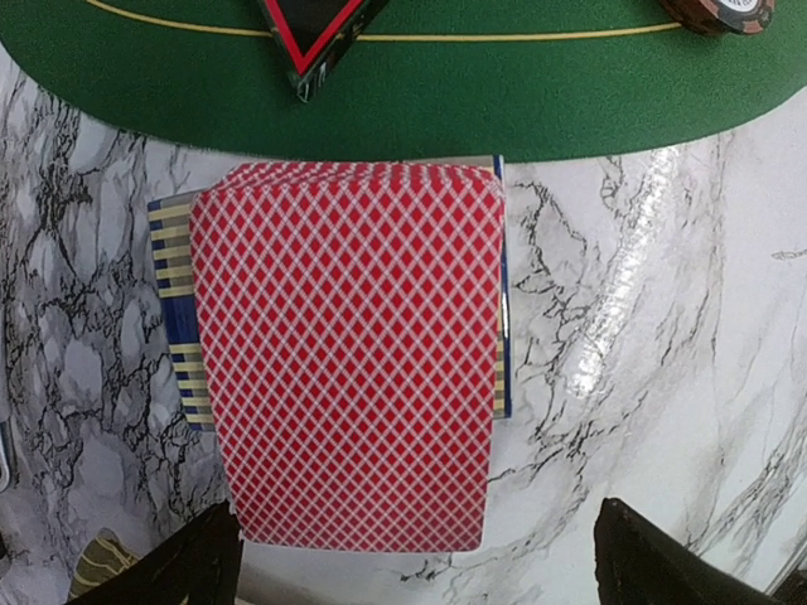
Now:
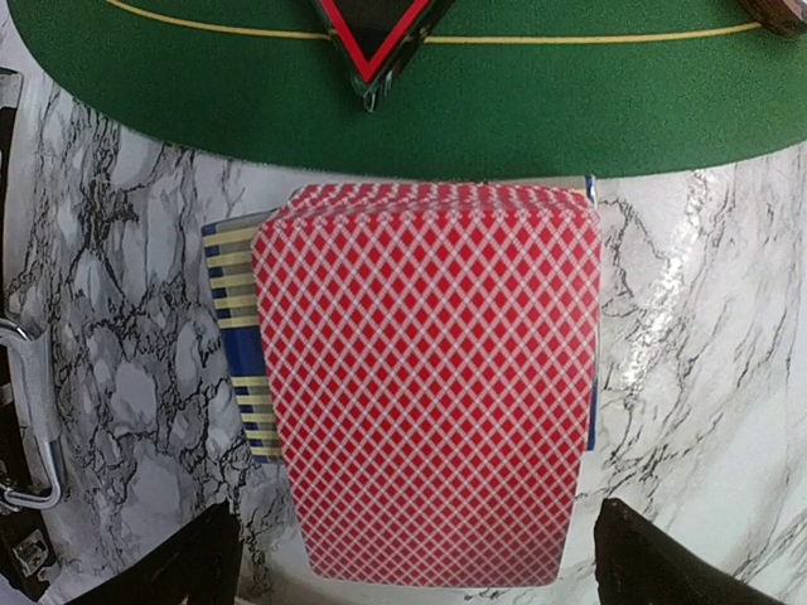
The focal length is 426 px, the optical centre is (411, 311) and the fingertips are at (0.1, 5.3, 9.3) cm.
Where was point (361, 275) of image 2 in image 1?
[283, 236]
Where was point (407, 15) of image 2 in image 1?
[341, 14]
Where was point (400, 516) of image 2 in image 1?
[331, 482]
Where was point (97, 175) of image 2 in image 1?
[56, 159]
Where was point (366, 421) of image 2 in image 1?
[297, 387]
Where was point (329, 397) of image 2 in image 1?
[264, 364]
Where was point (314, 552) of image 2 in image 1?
[253, 523]
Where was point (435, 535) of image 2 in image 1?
[365, 502]
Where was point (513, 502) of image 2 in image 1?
[438, 468]
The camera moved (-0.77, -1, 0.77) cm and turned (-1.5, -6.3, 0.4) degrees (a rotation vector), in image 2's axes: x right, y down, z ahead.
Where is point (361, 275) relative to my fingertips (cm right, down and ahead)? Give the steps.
Same point in image 1: (283, 236)
Lens distortion: small
With the camera's turn undone = (283, 236) rotated by (1.5, 6.3, -0.4) degrees = (332, 227)
Parallax in y = 227 − 275 = -48 px
Pixels from centre = 227 − 311 = -84 px
Depth = (focal length × move down − pixels from centre × move ahead) / parallax = (426 × (-1) − (-84) × 0.77) / (-48) = (-426 − (-64.68)) / (-48) = -361.32 / (-48) = 7.5 cm
Right of the camera = (x − centre x) × depth / focal length = (361 − 411) × 7.5 / 426 = -0.9 cm
Down from the camera = (y − centre y) × depth / focal length = (275 − 311) × 7.5 / 426 = -0.6 cm
From the fingertips = (right, down, depth) − fingertips = (-0.9, -0.6, 7.5) − (0.1, 5.3, 9.3) = (-1.0, -5.9, -1.8) cm
Between the fingers? no
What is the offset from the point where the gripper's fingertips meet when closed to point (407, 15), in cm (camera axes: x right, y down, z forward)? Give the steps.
Same point in image 1: (341, 14)
Lens distortion: too large to triangulate
Depth by eye ≈ 8.2 cm
Right of the camera ≈ -0.1 cm
Down from the camera ≈ -6.8 cm
From the fingertips = (right, down, depth) − fingertips = (-0.1, -6.8, 8.2) − (0.1, 5.3, 9.3) = (-0.2, -12.1, -1.1) cm
Between the fingers? no
